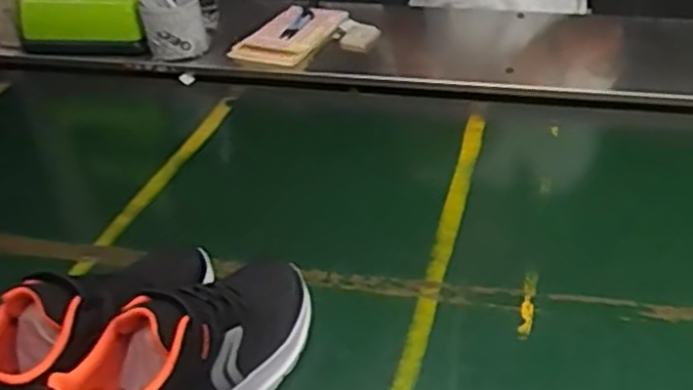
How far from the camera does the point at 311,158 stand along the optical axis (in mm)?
1022

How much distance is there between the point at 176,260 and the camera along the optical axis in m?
0.684

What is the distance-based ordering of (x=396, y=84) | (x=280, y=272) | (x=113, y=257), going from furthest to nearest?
(x=396, y=84) → (x=113, y=257) → (x=280, y=272)

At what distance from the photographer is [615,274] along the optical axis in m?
0.769

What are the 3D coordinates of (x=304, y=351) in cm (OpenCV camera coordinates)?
(-3.4, 13.4, 64.2)

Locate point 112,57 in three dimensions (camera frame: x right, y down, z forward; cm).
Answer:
(-31.7, -19.0, 107.9)

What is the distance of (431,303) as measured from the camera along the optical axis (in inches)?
26.78

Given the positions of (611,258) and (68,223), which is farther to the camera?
(68,223)

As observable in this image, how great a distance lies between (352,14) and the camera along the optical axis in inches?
46.72

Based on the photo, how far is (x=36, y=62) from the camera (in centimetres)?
108.7

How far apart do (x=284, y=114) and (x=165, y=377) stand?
566 mm

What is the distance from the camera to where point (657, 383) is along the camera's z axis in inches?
22.55

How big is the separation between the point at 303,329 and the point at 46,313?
0.195m

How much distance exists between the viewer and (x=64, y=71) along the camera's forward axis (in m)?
1.087

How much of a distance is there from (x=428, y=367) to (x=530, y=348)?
9.1 centimetres

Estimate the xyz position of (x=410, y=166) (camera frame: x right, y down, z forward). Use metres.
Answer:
(0.090, -0.039, 1.013)

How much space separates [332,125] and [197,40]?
21.7cm

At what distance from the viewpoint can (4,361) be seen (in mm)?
592

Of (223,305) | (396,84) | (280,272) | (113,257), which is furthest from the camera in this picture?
(396,84)

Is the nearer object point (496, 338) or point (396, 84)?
point (496, 338)

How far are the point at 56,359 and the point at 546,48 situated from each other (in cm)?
91.6

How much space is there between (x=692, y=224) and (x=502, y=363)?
31.8 centimetres
